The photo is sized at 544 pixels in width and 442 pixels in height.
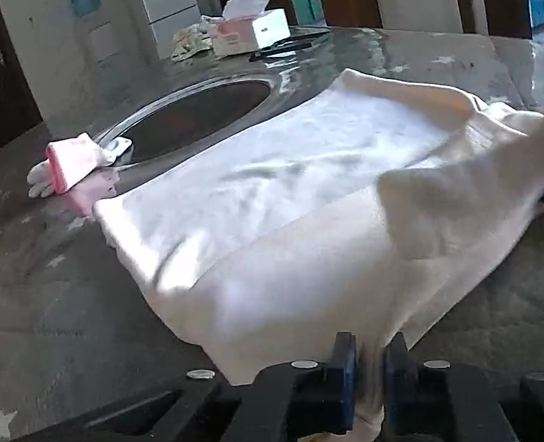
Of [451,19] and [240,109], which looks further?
[451,19]

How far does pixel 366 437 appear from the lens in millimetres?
144

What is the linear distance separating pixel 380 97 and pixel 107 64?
422.2 cm

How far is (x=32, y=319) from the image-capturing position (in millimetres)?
299

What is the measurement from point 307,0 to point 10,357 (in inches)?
167.57

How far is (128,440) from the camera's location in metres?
0.069

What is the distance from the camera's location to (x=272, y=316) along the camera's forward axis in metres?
0.191

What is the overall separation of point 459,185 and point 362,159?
0.456ft

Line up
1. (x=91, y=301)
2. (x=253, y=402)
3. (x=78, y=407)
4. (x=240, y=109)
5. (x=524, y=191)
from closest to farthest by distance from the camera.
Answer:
(x=253, y=402) → (x=524, y=191) → (x=78, y=407) → (x=91, y=301) → (x=240, y=109)

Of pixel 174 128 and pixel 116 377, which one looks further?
pixel 174 128

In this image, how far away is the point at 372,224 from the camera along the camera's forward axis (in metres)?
0.213

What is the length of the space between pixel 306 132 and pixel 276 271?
20.3cm

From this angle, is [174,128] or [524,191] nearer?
[524,191]

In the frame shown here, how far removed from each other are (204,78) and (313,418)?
697mm

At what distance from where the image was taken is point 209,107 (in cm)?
58.0

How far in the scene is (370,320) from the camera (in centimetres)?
16.8

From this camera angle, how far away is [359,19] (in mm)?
1892

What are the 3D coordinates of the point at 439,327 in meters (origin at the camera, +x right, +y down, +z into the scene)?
(0.067, 0.044, 0.181)

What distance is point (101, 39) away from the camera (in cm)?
395.0

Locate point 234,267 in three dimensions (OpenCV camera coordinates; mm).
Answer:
(-17, 21, 217)

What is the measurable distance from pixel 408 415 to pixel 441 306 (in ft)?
0.292

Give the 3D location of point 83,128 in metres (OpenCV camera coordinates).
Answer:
(-0.321, -0.151, 0.742)

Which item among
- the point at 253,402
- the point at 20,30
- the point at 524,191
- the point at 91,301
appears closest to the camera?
the point at 253,402
